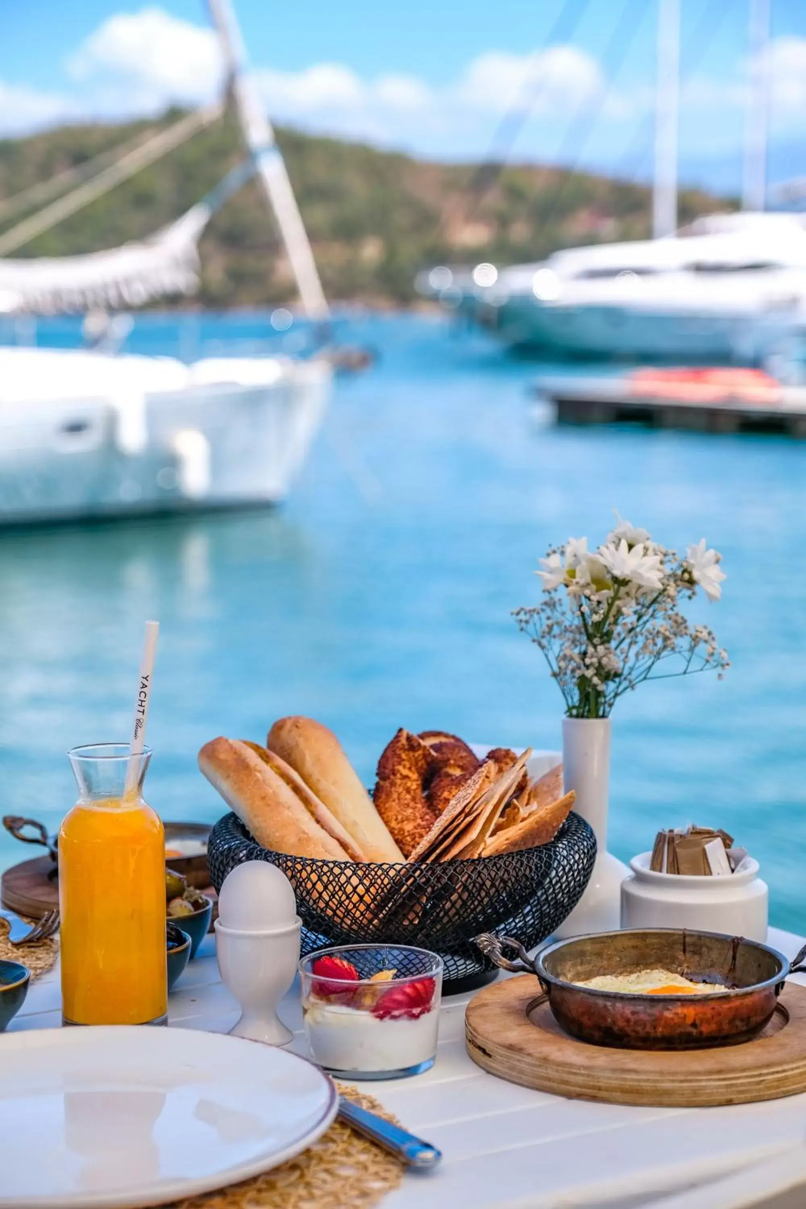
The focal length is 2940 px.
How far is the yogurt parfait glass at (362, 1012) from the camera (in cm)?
165.4
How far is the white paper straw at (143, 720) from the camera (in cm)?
167.2
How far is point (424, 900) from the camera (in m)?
1.752
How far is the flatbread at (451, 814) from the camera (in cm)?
179.2
